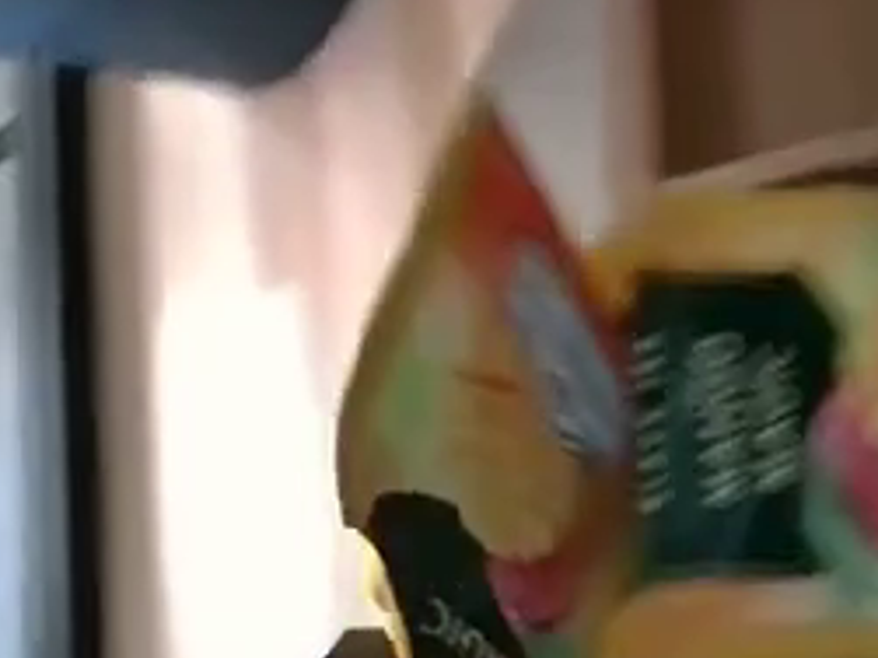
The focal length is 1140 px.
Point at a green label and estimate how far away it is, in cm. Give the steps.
Location: (732, 334)
Endpoints: (731, 278), (740, 572)
Span in the image = √((740 − 731)² + (572 − 278)²) = 294 px
True span ≈ 4.1 cm
Depth = focal length × true span ÷ span in the image = 1140 × 4.1 ÷ 294 = 15.9 cm
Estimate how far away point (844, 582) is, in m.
0.144
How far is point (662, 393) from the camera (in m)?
0.155
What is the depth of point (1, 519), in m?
1.987
